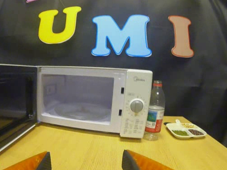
* **the spot at <31, 127> or the spot at <17, 161> in front:** spot at <17, 161>
* **camera depth of the spot at <31, 2> (centimetres):** 84
* **the spot at <31, 127> distance from the spot at <31, 2> (centimetres):** 106
* **more distant: the spot at <168, 70> or the spot at <119, 82>:** spot at <168, 70>
* **the spot at <8, 26> depth value (centimetres):** 83
* **depth reading for the spot at <2, 113> (centimetres):** 29
